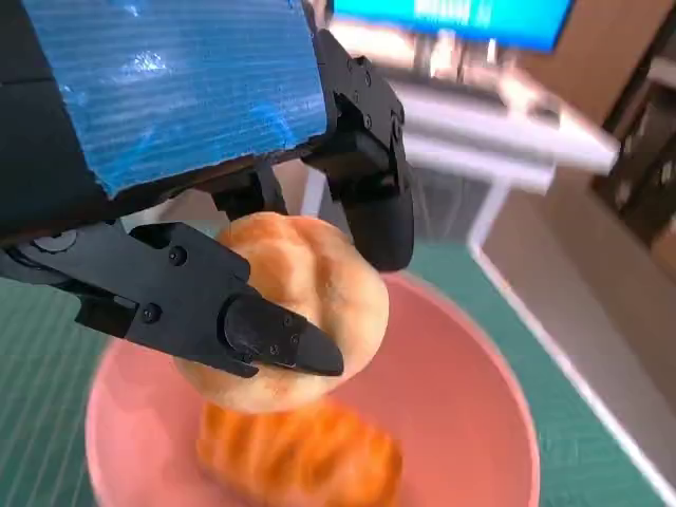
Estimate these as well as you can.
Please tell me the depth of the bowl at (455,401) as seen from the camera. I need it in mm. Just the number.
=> 232
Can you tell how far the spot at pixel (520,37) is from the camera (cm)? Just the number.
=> 96.1
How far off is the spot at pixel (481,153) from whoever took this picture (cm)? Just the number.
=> 99.2
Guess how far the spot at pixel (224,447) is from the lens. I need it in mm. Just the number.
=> 193
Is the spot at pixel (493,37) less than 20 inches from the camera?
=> No
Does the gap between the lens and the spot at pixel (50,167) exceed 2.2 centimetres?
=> Yes
